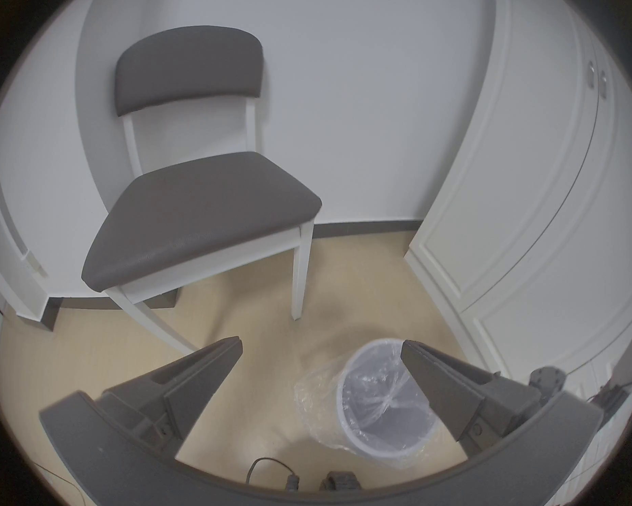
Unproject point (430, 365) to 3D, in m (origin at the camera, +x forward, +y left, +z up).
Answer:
(0.059, -0.049, -0.049)

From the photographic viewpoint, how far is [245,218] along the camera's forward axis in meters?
0.226

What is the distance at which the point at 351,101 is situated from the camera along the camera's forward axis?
478 mm

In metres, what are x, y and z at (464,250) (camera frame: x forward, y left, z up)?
(0.528, -0.552, 0.011)

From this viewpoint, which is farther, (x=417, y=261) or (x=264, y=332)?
(x=417, y=261)

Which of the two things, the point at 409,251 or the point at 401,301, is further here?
the point at 409,251

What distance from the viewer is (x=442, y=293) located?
64.6cm

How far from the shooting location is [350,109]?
497 millimetres

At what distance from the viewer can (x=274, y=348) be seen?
1.645 feet

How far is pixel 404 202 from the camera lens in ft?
2.904

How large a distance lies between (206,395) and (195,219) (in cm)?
22.0

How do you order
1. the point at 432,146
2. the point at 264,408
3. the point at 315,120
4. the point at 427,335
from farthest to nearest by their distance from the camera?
the point at 432,146 > the point at 427,335 > the point at 315,120 > the point at 264,408

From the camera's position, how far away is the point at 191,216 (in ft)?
0.703

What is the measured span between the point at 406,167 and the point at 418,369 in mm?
889

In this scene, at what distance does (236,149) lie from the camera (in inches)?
19.39

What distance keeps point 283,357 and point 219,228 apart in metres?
0.449

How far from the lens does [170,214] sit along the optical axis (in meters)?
0.214

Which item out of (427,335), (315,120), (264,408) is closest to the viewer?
(264,408)

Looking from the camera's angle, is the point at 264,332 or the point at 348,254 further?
the point at 348,254

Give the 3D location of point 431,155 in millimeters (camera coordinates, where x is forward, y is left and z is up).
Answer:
(701, -568, 484)

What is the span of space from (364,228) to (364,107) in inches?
23.50

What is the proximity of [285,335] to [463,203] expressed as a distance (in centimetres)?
78.4

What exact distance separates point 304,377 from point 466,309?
2.092 ft
